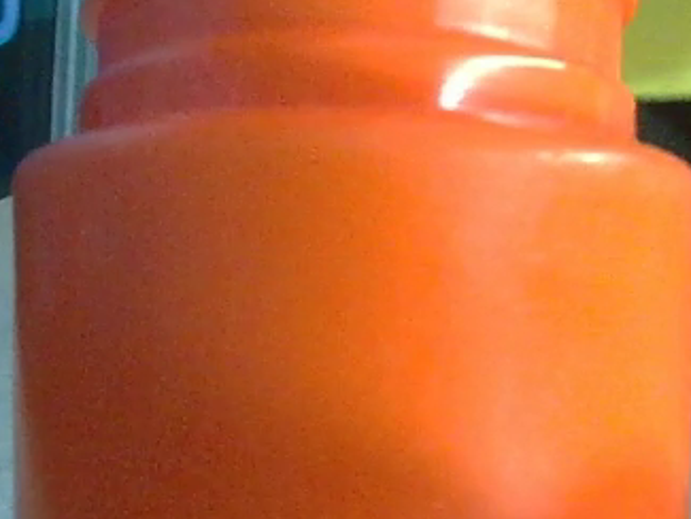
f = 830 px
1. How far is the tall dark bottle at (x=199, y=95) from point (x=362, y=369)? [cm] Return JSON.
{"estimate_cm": null}
